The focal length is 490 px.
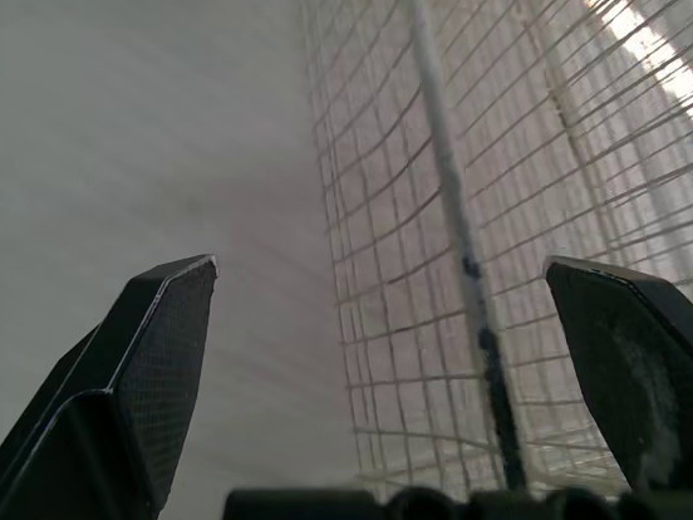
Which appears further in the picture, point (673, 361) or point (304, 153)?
point (304, 153)

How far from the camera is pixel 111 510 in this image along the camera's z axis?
0.065m

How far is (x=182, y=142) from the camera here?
0.189 meters

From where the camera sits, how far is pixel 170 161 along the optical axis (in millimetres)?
184

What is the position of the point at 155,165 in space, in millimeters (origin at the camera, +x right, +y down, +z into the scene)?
(-73, -36, 181)

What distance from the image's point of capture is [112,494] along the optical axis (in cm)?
6.5

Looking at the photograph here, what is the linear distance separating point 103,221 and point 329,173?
0.304ft

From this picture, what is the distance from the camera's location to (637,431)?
74 millimetres

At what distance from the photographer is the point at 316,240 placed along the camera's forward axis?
200 millimetres

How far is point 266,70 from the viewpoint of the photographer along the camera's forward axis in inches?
8.45

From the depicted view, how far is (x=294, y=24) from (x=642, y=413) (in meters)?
0.216

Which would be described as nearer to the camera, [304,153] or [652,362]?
[652,362]

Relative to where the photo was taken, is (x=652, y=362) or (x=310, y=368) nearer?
(x=652, y=362)

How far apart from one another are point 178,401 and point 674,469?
7.3cm

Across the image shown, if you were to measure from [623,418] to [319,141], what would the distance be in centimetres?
16.6

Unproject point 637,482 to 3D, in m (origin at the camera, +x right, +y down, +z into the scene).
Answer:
(0.043, 0.033, 0.074)

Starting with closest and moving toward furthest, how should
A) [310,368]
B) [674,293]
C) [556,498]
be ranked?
[556,498] < [674,293] < [310,368]

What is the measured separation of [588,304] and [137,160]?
159 mm

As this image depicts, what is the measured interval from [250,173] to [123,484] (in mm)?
147

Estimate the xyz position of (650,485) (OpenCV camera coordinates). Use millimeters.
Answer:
(44, 32, 71)

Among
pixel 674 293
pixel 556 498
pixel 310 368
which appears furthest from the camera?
pixel 310 368

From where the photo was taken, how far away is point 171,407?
7.5 cm

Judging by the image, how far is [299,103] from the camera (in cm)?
21.6
